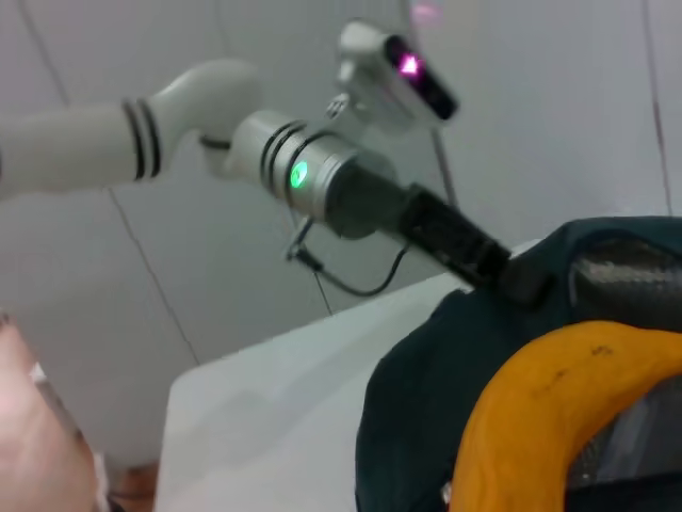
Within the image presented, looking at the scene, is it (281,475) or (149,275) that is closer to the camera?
(281,475)

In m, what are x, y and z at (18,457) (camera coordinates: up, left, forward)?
(-0.584, 0.969, 1.915)

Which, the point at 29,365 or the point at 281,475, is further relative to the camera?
the point at 29,365

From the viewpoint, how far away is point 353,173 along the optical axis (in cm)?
41.6

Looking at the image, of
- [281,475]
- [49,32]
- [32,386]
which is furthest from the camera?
[32,386]

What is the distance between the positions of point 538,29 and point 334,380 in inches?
18.02

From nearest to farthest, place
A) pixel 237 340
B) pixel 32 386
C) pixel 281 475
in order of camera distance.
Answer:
pixel 281 475, pixel 237 340, pixel 32 386

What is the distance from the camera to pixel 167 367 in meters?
1.590

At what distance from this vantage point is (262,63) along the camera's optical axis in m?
1.290

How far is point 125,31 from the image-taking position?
1243mm

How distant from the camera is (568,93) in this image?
731 millimetres

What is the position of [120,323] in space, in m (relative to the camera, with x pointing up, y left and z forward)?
(-0.153, 0.532, 1.522)

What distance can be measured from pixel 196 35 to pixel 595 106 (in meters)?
0.841

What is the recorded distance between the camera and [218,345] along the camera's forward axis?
5.142 ft

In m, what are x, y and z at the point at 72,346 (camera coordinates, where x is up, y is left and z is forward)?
(-0.207, 0.650, 1.539)

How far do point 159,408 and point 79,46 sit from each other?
88.2 cm

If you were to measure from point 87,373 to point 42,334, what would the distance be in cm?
14.7

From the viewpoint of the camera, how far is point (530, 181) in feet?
3.019

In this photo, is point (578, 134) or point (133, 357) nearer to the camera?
point (578, 134)

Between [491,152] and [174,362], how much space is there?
0.960 meters

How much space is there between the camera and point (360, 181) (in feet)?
1.368

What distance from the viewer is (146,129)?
1.545 feet

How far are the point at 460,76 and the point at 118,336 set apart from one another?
3.300ft
